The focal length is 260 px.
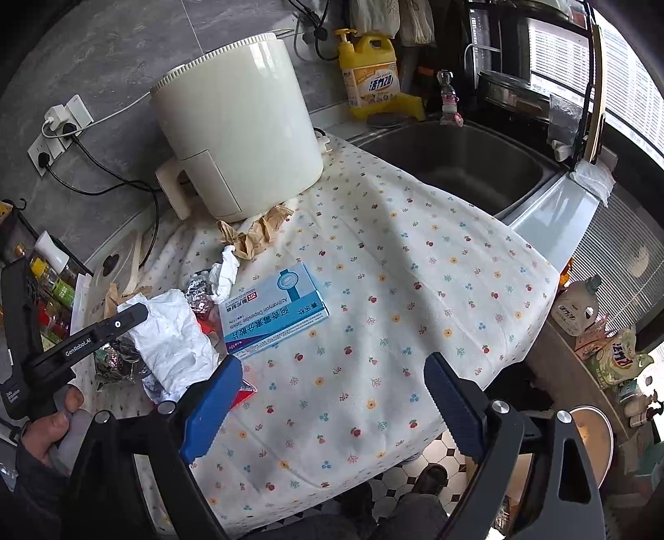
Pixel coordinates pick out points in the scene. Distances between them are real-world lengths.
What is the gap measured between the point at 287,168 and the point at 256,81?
0.14 metres

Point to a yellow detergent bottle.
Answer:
[374, 71]

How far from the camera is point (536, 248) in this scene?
0.24 m

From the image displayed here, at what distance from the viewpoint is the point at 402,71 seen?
473mm

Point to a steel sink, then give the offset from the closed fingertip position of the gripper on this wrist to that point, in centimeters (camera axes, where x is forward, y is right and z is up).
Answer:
(461, 166), offset (39.1, 31.7, 32.6)

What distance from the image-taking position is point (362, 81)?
1.437ft

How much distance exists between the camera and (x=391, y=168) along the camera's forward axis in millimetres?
335

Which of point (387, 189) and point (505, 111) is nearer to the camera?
point (387, 189)

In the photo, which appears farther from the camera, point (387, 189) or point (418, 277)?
point (387, 189)

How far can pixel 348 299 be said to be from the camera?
25.5cm

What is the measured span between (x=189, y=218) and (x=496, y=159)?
65.2 centimetres

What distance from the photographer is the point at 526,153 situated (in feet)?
1.16

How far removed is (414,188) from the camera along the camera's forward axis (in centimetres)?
30.4

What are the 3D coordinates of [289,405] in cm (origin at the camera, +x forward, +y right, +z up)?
(20.5, -3.7, -10.6)

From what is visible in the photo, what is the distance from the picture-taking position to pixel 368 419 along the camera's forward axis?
0.18 metres

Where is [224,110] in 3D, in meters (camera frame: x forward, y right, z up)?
(0.234, -0.128, 0.209)

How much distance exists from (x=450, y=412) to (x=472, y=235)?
0.23 m

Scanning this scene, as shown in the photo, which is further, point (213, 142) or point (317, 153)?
point (317, 153)

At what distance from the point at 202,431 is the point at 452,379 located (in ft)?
0.32
